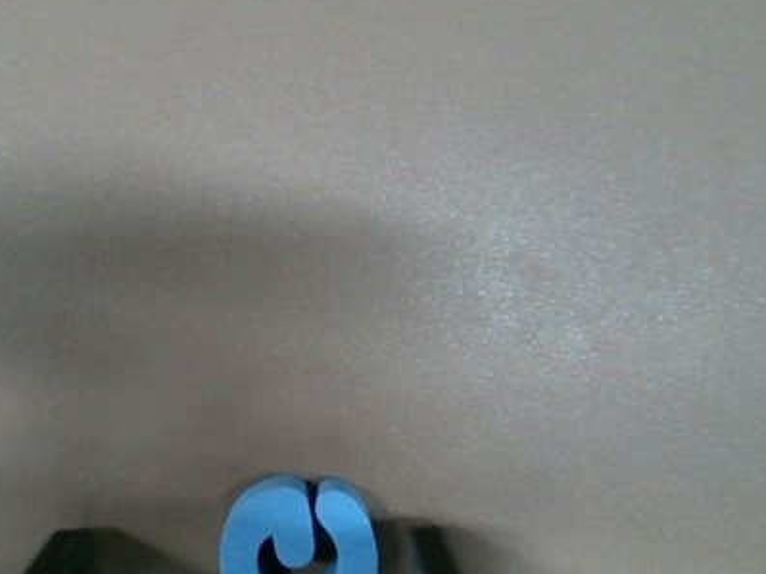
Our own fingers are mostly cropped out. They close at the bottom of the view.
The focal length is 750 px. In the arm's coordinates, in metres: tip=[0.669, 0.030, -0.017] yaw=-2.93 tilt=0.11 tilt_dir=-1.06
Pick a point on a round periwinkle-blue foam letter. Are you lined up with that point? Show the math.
Round periwinkle-blue foam letter: pixel (296, 557)
Where the gripper would land: (249, 555)
Offset right in the picture ≈ 0.011 m
Offset up in the picture ≈ 0.008 m
Picture right, in the arm's axes = (cos(yaw), sin(yaw)) = (cos(-2.93), sin(-2.93)) = (-0.978, -0.210)
Picture up, in the arm's axes = (-sin(yaw), cos(yaw)) = (0.210, -0.978)
Move = offset right · picture right + offset up · picture up = 0.011 · (-0.978, -0.210) + 0.008 · (0.210, -0.978) = (-0.009, -0.010) m
Target = tip + move = (0.669, 0.030) + (-0.009, -0.010) = (0.660, 0.020) m
Distance to move = √((-0.009)² + (-0.010)²) = 0.013 m
Lined up (within 0.02 m)? 0.013 < 0.02, so yes
